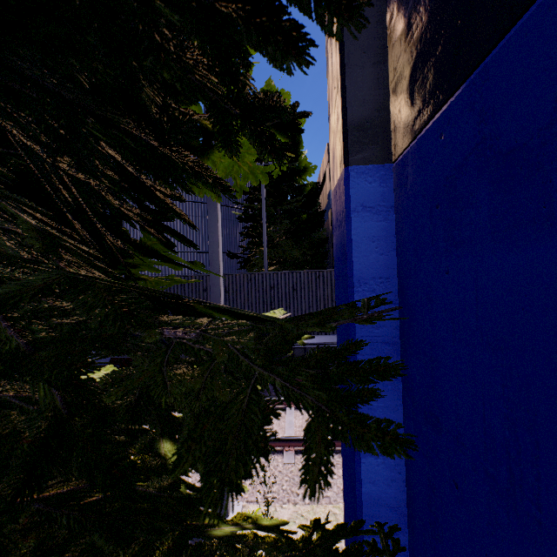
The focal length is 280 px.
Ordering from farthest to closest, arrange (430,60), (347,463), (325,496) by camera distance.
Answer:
(325,496)
(347,463)
(430,60)

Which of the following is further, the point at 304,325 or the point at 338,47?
the point at 338,47

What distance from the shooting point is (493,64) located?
4.83 ft

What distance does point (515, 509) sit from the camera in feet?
4.70

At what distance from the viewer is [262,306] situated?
10.3 metres

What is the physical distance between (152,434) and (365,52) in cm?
452

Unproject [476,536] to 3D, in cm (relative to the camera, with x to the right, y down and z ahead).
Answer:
(125, 163, 176)

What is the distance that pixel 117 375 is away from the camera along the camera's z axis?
2.04 m

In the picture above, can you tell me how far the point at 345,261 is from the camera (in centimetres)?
309

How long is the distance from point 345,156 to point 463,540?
332cm

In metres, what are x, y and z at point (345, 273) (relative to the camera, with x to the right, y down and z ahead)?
(0.74, -0.05, 3.07)

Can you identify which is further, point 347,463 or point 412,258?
point 347,463

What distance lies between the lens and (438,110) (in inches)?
79.4

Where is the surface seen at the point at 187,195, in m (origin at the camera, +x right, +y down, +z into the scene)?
(-5.55, -5.07, 17.00)

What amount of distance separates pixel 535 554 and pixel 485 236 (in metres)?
1.57

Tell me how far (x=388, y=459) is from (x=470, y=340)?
6.16 feet

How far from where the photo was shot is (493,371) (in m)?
1.55

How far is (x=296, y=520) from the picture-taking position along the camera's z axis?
4.52m

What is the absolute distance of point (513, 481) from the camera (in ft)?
4.73

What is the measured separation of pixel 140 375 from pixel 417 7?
10.8ft

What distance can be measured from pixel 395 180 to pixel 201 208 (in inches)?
633

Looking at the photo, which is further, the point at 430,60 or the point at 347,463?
the point at 347,463

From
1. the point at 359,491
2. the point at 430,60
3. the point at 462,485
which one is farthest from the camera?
the point at 359,491
